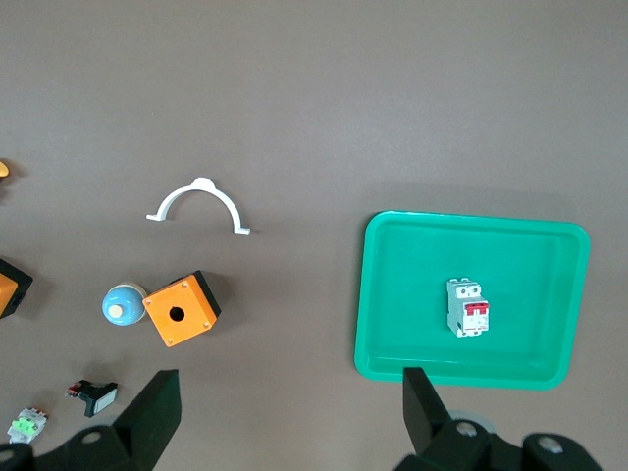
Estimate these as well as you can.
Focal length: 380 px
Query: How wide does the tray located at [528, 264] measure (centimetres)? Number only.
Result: 32.7
